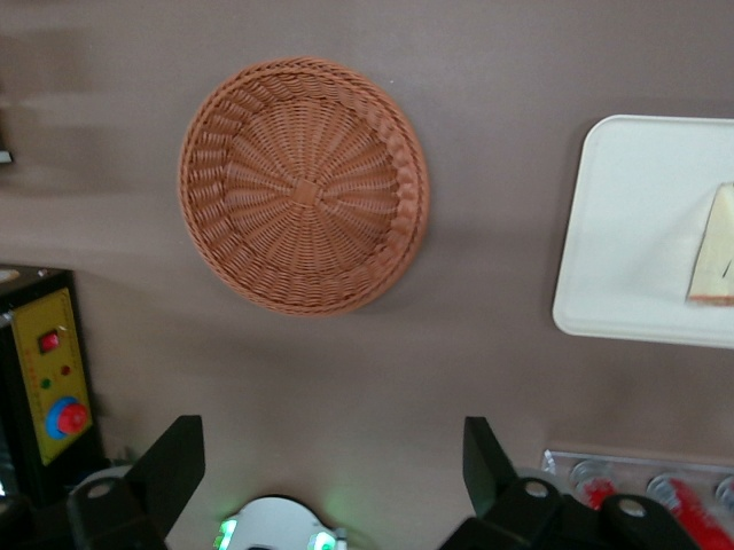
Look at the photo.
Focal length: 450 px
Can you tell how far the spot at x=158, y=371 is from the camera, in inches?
Estimated at 26.4 inches.
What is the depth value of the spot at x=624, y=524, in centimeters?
I'd estimate 9.1 centimeters.
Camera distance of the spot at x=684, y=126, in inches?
Roughly 19.2 inches.
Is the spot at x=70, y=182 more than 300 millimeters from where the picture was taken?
yes
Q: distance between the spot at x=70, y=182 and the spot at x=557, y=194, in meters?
Best guess: 0.629 meters.
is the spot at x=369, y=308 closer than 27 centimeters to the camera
no
